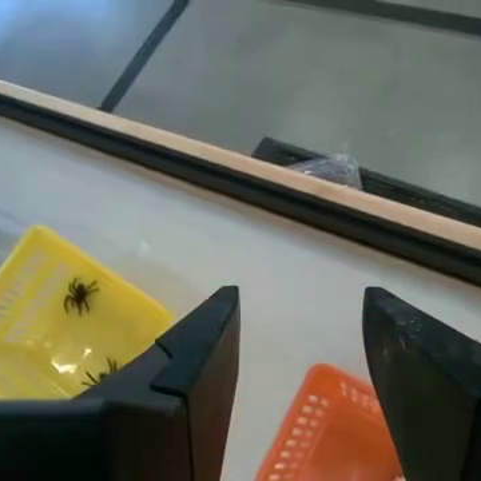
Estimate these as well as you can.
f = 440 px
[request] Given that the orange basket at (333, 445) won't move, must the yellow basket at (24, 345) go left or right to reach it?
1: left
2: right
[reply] 2
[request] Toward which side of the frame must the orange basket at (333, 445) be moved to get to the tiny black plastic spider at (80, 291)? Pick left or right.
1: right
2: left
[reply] 2
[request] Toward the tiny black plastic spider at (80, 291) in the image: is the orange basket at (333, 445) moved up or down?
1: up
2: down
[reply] 1
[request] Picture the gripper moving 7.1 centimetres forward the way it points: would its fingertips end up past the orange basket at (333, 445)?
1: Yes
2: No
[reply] 2
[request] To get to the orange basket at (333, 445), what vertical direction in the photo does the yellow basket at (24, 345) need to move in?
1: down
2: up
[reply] 1
